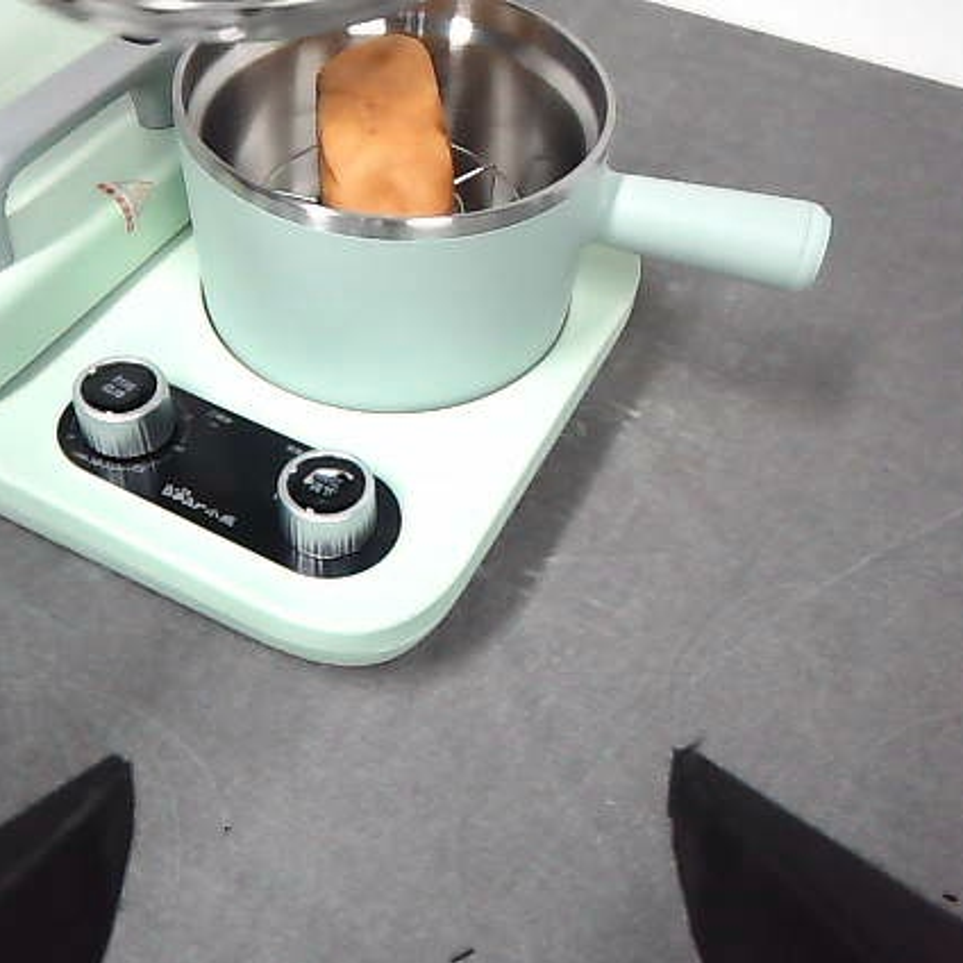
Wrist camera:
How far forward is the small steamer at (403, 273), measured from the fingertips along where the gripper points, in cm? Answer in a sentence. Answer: The small steamer at (403, 273) lies ahead of the gripper tips, along the gripper axis, by 24cm.
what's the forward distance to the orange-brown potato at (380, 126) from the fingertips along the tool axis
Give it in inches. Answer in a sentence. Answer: The orange-brown potato at (380, 126) lies ahead of the gripper tips, along the gripper axis, by 11in.
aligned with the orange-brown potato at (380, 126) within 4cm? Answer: No.
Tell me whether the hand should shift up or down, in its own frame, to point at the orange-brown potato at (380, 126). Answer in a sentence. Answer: To aim directly at the orange-brown potato at (380, 126), the end effector must shift, in its own frame, up.
